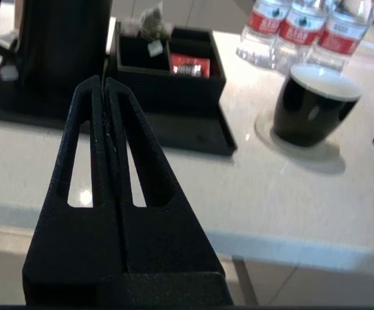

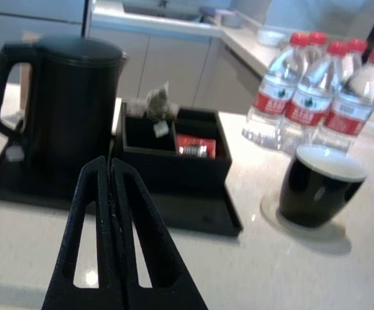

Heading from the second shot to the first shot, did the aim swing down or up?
Down.
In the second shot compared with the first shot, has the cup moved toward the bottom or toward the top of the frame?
Toward the bottom.
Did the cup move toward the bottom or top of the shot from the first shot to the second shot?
Bottom.
